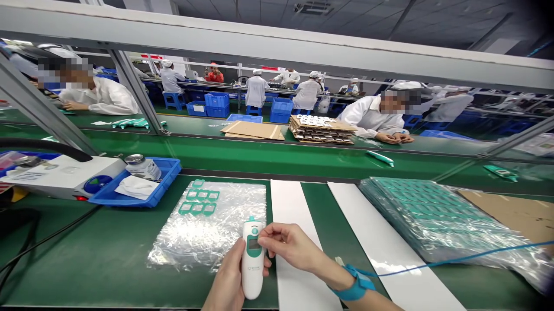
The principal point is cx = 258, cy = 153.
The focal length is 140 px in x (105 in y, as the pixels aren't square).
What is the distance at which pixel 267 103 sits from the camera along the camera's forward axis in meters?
3.425

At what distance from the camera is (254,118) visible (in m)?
1.749

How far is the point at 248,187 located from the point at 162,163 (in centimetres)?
31.8

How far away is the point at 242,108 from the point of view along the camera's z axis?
387.2cm

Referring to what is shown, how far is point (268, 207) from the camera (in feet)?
1.305

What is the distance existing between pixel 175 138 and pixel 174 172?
0.436m

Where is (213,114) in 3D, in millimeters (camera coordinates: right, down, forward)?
(-1057, -1224, 3170)

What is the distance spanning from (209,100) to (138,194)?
114.71 inches

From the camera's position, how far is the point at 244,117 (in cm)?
175.6

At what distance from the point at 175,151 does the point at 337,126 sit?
103.4cm

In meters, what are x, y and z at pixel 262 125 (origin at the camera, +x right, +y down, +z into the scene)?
(0.027, -0.270, 0.990)

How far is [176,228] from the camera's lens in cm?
31.5

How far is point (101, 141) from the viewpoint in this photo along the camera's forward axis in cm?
108.9

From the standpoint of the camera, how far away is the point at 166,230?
311 mm

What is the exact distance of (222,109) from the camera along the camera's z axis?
123.24 inches

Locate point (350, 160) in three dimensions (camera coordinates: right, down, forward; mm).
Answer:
(831, 89, 1220)

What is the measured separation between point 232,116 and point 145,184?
1579mm
